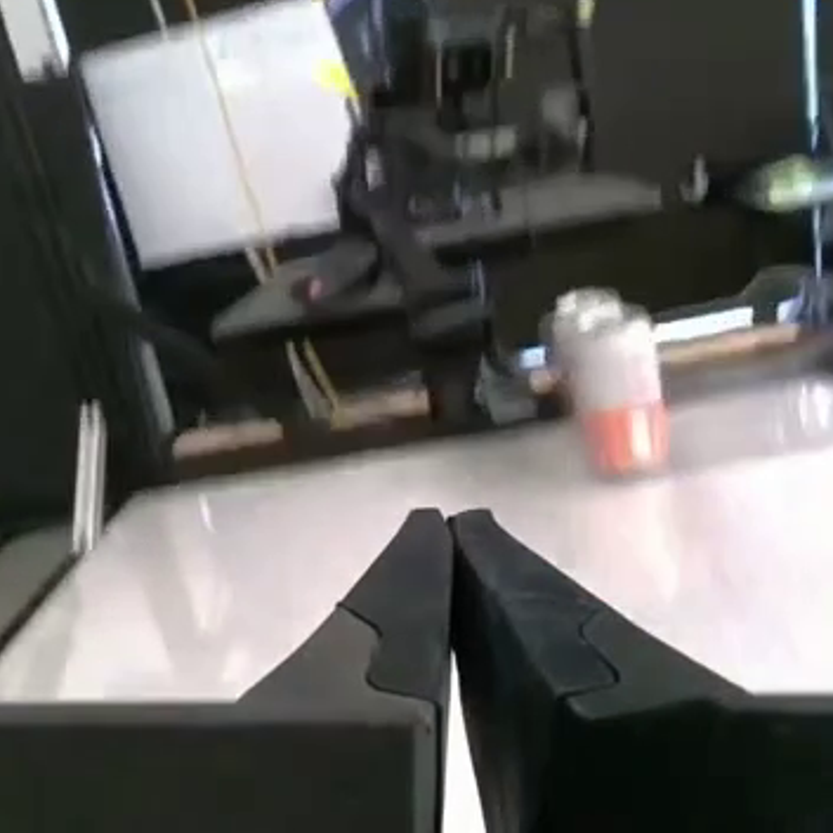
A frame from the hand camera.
The width across the orange can works out to 76 millimeters.
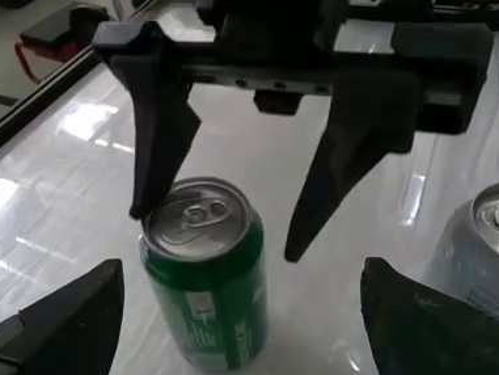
The width across the green can works out to 58 millimeters.
